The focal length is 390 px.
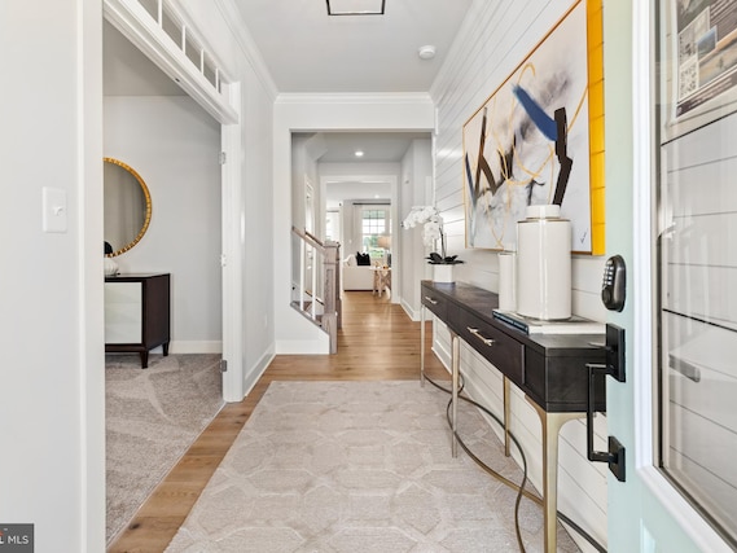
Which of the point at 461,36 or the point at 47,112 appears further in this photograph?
the point at 461,36

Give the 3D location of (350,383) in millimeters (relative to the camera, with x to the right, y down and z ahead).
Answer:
(-150, 870, 3136)

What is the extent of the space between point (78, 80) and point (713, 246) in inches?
61.3

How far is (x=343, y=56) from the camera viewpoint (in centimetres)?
320

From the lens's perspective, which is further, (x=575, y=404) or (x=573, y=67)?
(x=573, y=67)

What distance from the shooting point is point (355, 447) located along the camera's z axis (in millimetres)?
2118

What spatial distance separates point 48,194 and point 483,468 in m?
2.01

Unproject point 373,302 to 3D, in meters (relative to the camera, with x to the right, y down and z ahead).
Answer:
(0.10, 0.54, 8.06)

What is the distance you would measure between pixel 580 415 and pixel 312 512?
114cm

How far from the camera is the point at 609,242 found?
28.0 inches

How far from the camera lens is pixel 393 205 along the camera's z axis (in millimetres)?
7777

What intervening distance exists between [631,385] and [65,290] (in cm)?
138

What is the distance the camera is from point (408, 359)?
389cm

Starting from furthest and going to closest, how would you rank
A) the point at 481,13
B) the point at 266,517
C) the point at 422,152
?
the point at 422,152, the point at 481,13, the point at 266,517

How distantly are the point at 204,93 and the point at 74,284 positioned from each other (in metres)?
1.53

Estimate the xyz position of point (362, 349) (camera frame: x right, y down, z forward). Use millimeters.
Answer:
(-75, 802, 4285)

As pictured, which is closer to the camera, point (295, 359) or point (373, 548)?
point (373, 548)

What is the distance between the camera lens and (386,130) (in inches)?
162

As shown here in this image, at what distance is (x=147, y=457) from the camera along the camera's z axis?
6.55 feet

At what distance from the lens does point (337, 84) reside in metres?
3.78

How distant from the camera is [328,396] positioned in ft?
9.33

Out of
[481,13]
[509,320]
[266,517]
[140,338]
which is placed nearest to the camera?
[509,320]

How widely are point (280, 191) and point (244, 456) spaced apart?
274 centimetres
